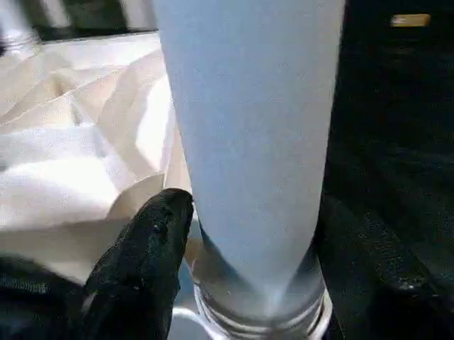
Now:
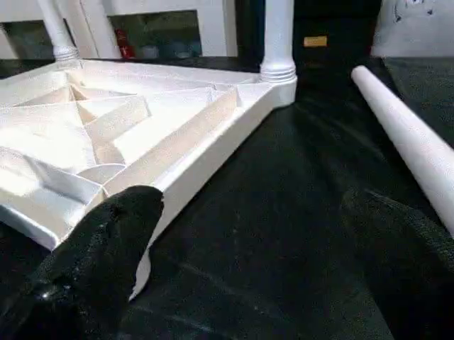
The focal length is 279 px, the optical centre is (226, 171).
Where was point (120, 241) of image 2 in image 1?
on the gripper
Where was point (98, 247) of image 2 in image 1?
on the gripper
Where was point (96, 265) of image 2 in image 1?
on the gripper
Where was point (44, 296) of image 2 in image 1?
on the gripper
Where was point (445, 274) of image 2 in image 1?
on the gripper
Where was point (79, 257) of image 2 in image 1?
on the gripper
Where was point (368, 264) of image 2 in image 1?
on the gripper
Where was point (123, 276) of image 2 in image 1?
on the gripper
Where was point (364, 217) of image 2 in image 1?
on the gripper
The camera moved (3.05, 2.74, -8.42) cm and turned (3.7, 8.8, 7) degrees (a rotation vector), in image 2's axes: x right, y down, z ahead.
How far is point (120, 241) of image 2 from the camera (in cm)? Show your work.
In image 1: it moves with the camera, so can't triangulate
Depth by eye ≈ 7.4 cm
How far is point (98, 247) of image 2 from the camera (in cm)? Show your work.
In image 1: it moves with the camera, so can't triangulate
Depth by eye ≈ 6.5 cm
